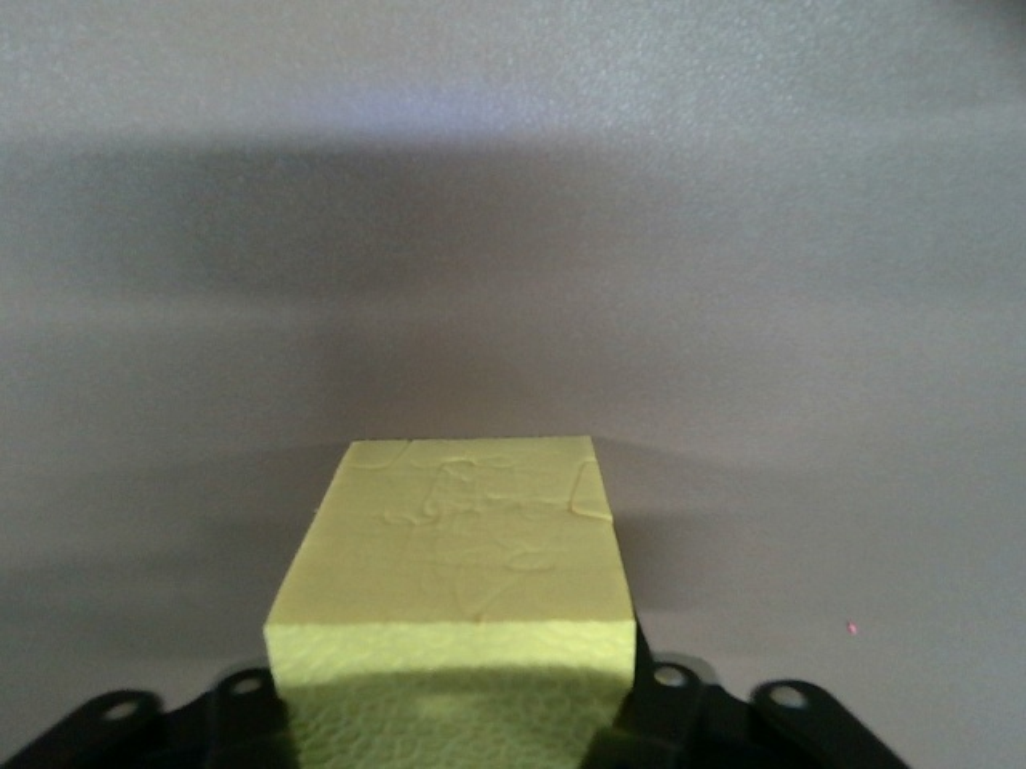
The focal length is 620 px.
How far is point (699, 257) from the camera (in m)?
0.135
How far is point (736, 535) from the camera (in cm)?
16.2
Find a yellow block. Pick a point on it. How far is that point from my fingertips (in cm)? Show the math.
Where the fingertips would meet: pixel (475, 612), depth ≈ 16.4 cm
Yellow block: pixel (451, 628), depth ≈ 9.7 cm
Forward = object depth − fingertip depth = 9.7 − 16.4 = -6.7 cm
Right of the fingertips ≈ 0.1 cm
Down from the fingertips ≈ -2.2 cm
Distance = √(forward² + right² + down²) = √((-6.7)² + 0.1² + (-2.2)²) = 7.1 cm
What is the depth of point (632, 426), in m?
0.150
